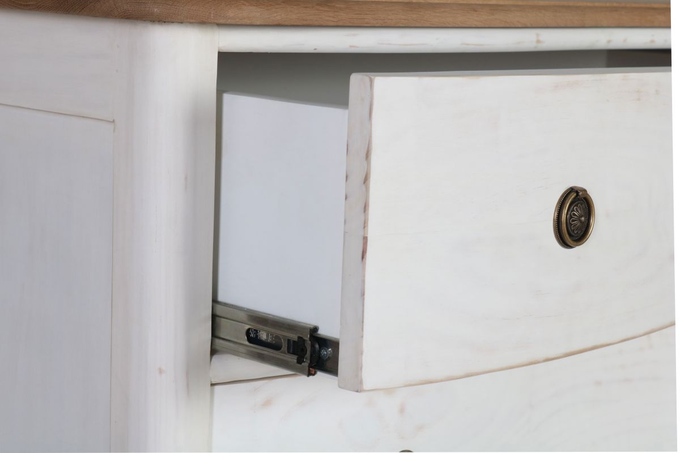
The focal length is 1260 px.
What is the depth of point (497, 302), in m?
0.88
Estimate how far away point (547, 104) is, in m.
0.87
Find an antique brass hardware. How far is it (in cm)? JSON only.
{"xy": [573, 217], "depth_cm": 90.4}
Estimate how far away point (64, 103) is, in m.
0.94
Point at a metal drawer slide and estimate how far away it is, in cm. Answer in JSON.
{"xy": [273, 340], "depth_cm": 93.7}
